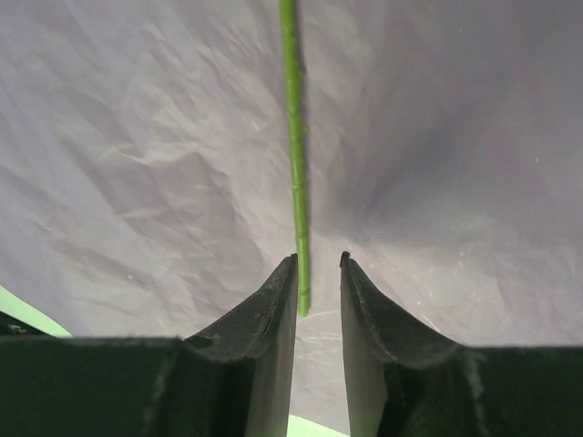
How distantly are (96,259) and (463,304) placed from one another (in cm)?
16.3

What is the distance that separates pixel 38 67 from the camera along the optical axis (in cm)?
15.3

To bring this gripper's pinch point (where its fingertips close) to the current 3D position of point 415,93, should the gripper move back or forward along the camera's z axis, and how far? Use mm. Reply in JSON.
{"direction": "back", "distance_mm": 23}

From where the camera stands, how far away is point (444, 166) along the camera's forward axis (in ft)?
0.44

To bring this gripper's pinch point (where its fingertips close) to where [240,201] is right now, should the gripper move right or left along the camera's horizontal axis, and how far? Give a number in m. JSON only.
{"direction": "left", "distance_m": 0.031}

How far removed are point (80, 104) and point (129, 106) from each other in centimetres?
2.0

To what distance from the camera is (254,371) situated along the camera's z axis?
0.06 meters

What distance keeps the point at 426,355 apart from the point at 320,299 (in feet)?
0.38

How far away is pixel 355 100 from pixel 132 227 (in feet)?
0.36

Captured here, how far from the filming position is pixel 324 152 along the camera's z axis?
145mm

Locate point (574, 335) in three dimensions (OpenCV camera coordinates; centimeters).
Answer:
(11.5, 4.8, 15.0)

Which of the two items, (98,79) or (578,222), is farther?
(98,79)

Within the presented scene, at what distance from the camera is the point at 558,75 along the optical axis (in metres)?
0.11

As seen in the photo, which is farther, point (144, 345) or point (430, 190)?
point (430, 190)

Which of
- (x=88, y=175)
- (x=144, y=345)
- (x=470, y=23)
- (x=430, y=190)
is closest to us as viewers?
(x=144, y=345)

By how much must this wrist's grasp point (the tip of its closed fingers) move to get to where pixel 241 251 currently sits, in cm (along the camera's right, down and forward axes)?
(-3.2, -0.2, 2.8)

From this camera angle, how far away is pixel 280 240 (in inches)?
6.69

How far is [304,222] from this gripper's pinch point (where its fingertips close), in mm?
20

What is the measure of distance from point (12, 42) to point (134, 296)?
113 millimetres

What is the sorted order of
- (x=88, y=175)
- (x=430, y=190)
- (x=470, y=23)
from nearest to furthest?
(x=470, y=23) → (x=430, y=190) → (x=88, y=175)

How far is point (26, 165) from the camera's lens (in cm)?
17.0

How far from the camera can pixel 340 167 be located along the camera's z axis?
146 millimetres

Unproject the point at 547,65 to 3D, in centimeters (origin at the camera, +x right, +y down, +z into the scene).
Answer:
(7.7, -4.6, 11.1)

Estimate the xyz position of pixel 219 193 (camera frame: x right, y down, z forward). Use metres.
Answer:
(-0.029, -0.010, 0.165)

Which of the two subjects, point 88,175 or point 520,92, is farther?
point 88,175

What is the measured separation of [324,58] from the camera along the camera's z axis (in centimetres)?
12.9

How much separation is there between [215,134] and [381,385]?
0.384ft
